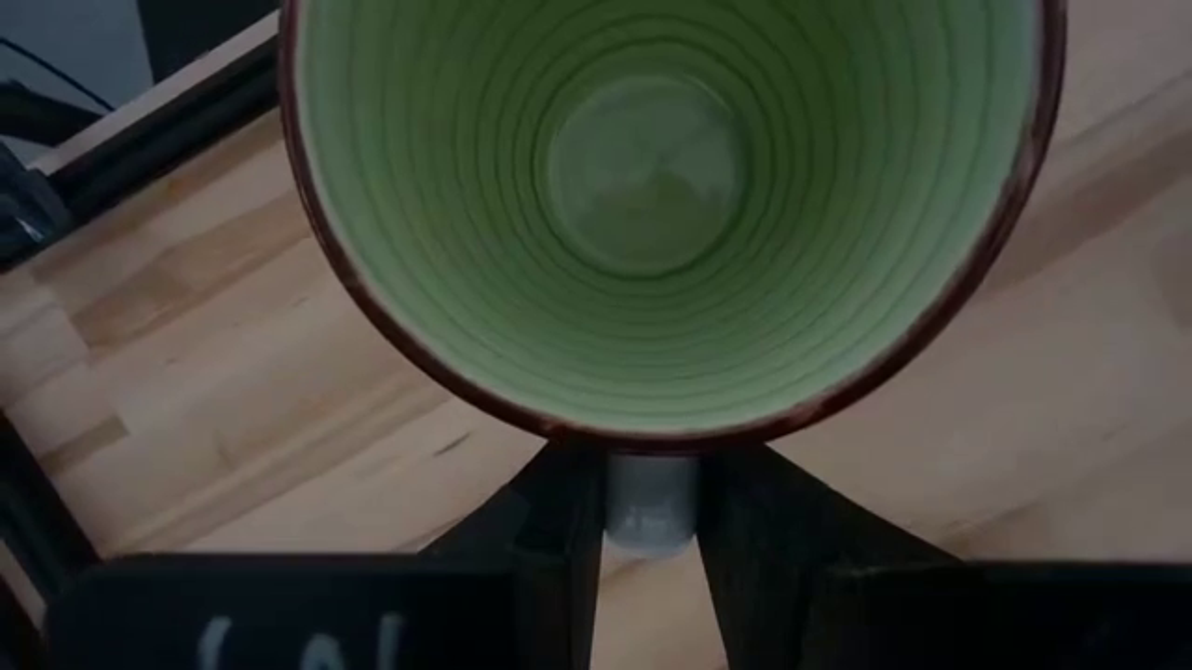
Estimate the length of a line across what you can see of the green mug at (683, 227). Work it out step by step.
True span ≈ 8.0 cm
Opposite edges: (315, 227), (1010, 227)
Span in the image = 1010 − 315 = 695 px
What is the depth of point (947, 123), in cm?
7.3
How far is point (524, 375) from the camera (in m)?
0.078
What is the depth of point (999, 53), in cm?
6.6
